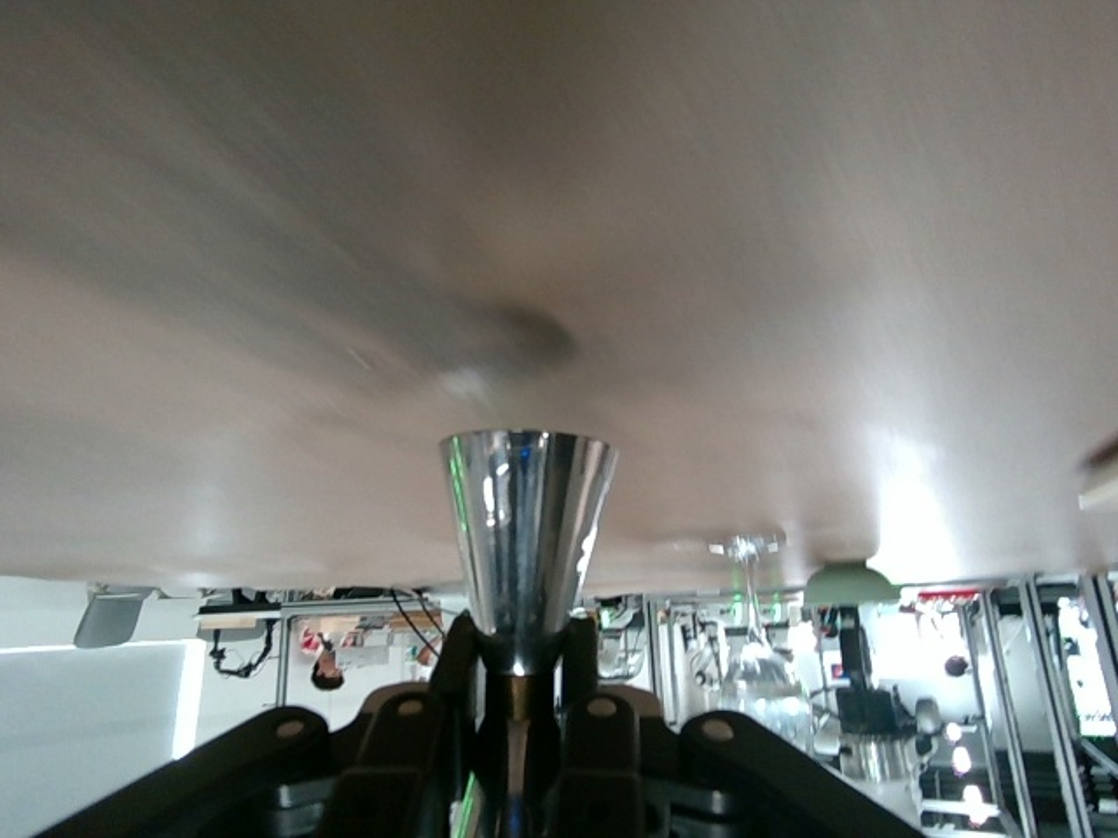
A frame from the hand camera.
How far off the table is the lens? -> 5.9 cm
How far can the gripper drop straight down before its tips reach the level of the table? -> 7.3 cm
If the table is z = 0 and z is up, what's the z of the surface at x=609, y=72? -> 0.0 cm
